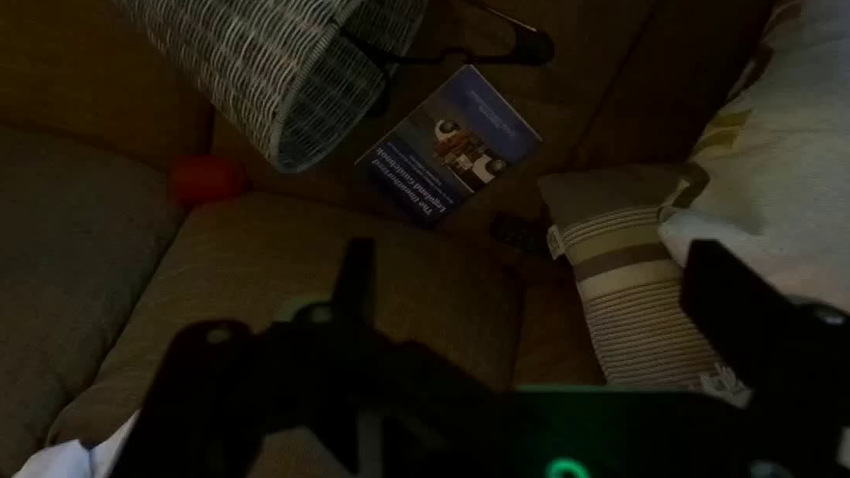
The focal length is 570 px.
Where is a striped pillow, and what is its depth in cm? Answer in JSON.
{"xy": [633, 292], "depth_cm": 70.7}
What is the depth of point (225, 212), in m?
0.89
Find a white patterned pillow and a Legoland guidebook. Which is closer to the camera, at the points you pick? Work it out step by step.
White patterned pillow: at (804, 128), depth: about 55.4 cm
Legoland guidebook: at (453, 144), depth: about 82.6 cm
Compare the depths: 55.4 < 82.6
Closer to the camera: white patterned pillow
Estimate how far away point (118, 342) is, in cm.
75.0
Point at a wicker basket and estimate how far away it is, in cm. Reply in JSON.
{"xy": [253, 12], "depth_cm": 55.3}
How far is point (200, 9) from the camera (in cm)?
57.2
